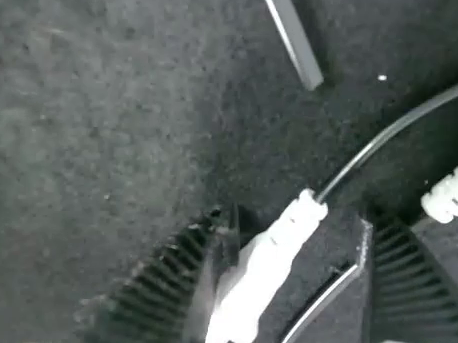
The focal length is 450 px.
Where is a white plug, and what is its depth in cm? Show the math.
Location: (248, 287)
Opposite edges: (237, 267), (277, 290)
Span in pixels = sqrt((277 - 237)^2 + (290 - 267)^2) = 46 px
Actual span: about 1.3 cm
Distance from the camera = focal length * actual span / span in pixels = 450 * 1.3 / 46 = 12.7 cm
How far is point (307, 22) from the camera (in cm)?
9.2
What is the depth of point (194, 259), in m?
0.10
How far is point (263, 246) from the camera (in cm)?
11.9
